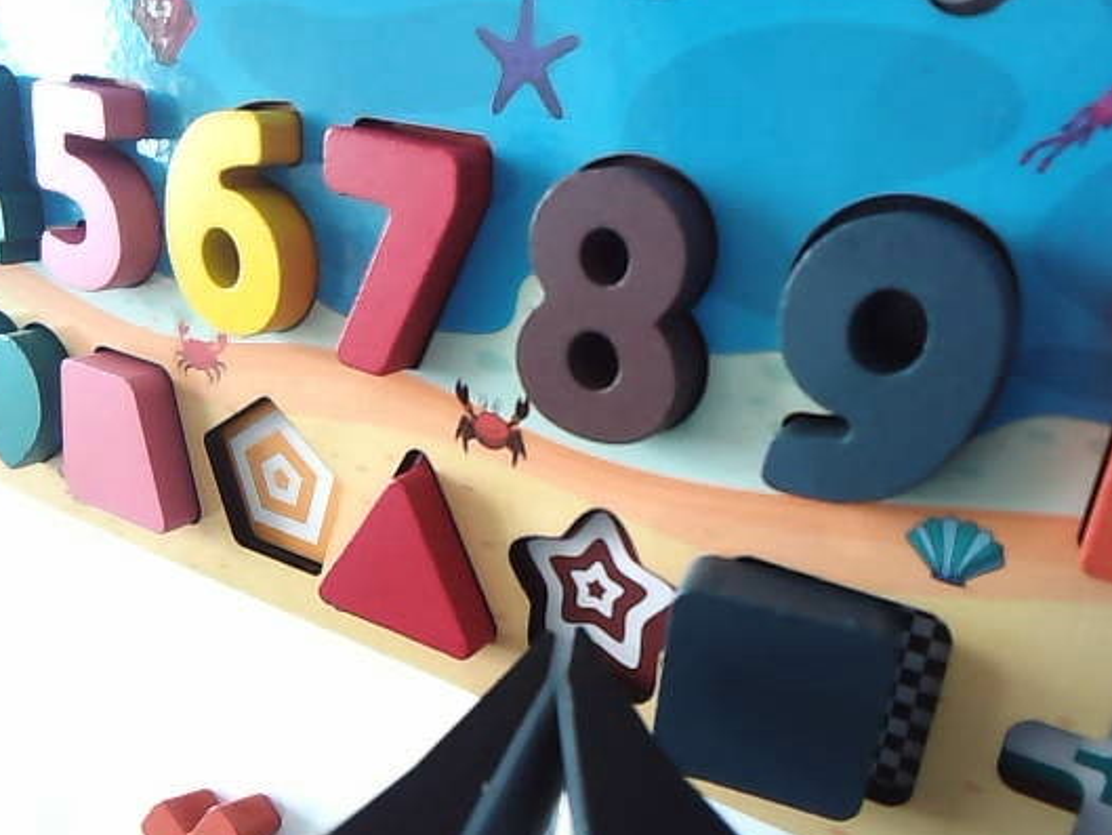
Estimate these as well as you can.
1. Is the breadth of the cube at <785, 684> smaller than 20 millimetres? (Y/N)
N
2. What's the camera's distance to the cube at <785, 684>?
about 13.9 centimetres
